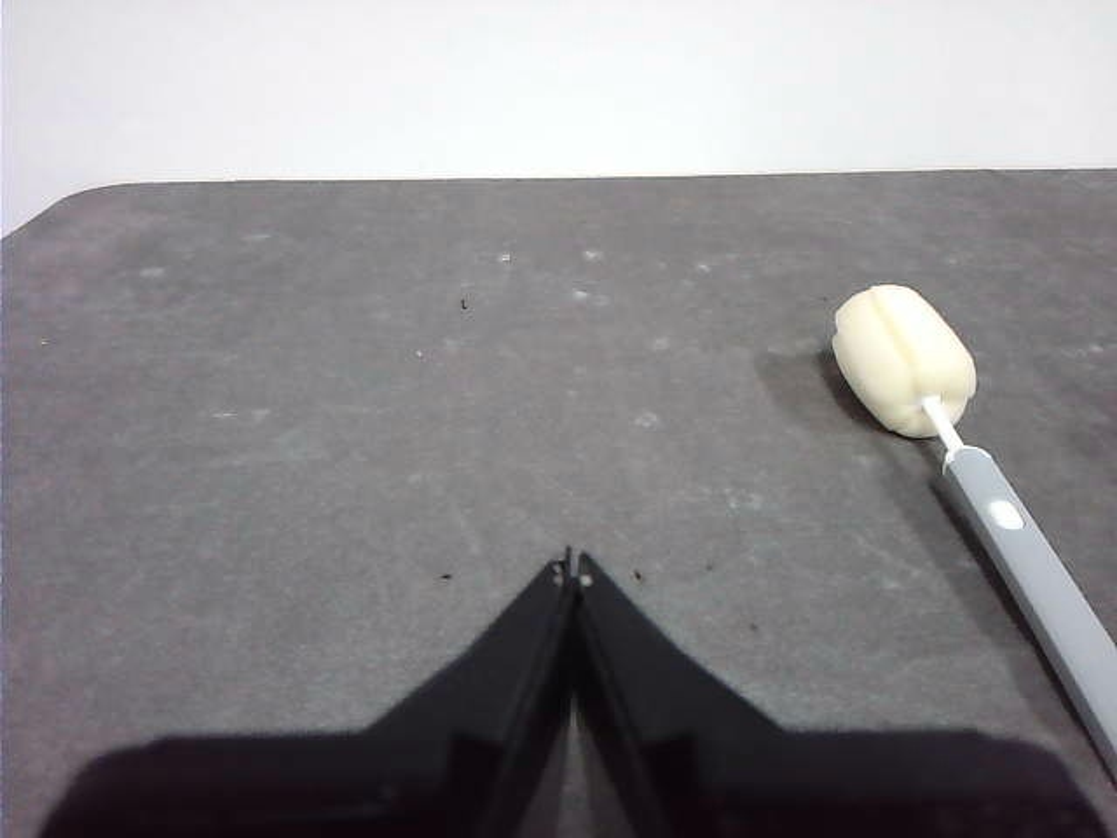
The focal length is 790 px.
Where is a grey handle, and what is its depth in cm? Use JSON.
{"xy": [1079, 650], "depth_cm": 25.4}
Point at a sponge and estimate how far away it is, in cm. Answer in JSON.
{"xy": [897, 353], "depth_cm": 36.4}
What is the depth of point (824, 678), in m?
0.260
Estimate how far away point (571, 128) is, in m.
0.707
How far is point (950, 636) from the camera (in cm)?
27.7
